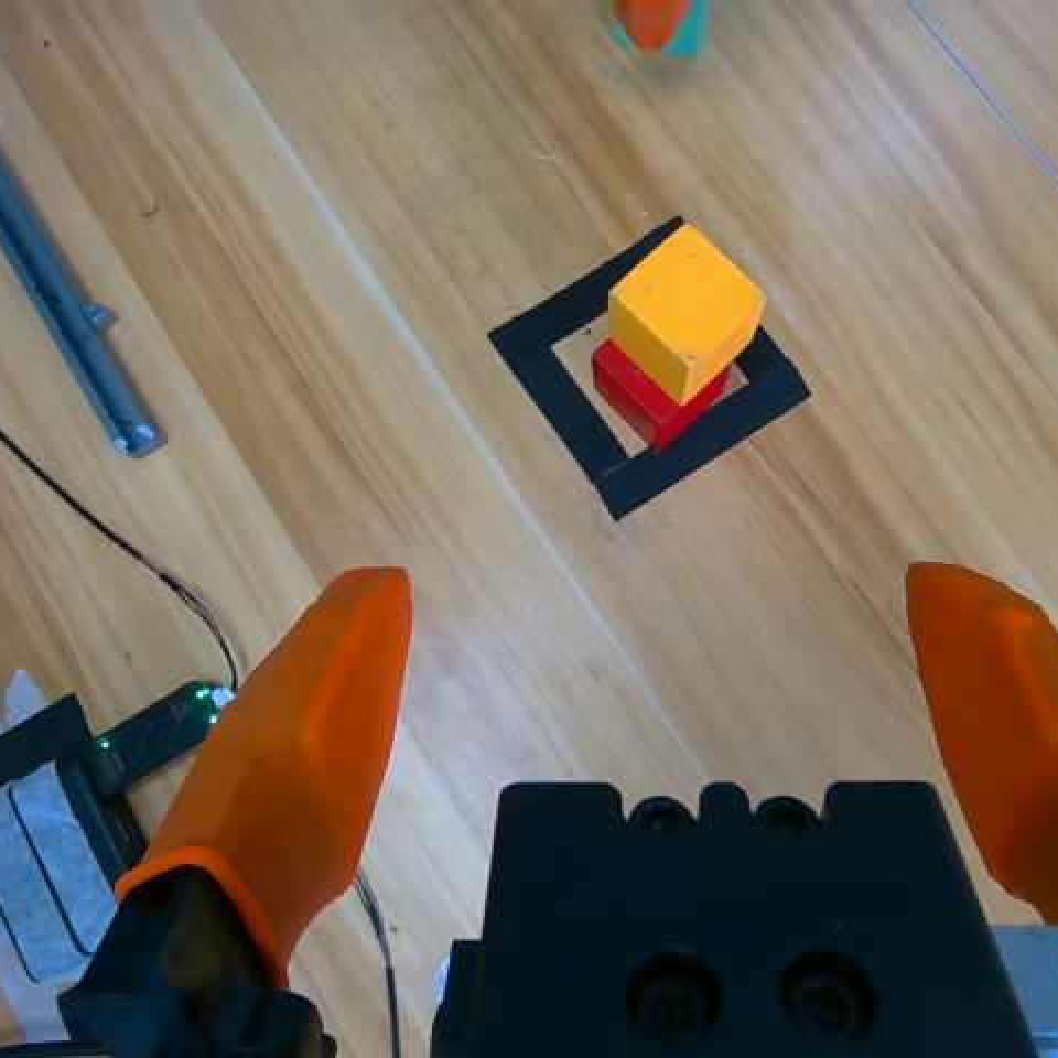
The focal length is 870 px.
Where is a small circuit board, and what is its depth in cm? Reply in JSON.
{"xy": [131, 739], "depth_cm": 34.3}
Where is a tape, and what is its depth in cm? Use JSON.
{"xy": [576, 428], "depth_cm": 37.4}
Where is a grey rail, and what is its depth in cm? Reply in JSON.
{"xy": [31, 245], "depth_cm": 37.4}
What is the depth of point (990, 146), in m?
0.395
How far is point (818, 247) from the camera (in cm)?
38.7
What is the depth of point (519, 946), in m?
0.068
